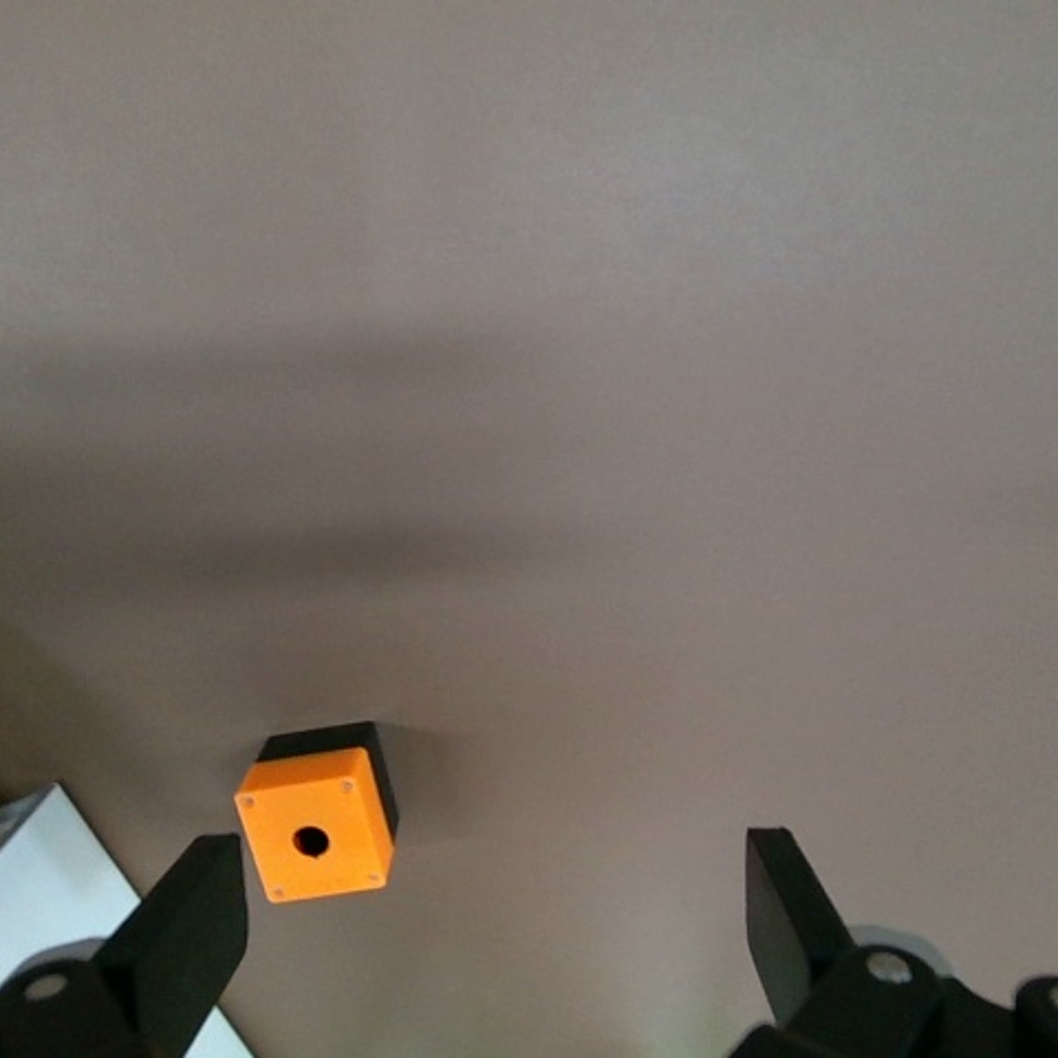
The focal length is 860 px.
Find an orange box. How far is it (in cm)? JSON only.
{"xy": [316, 821], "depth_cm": 49.6}
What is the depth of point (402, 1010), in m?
0.624
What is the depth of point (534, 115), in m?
0.439
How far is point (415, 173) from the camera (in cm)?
44.6
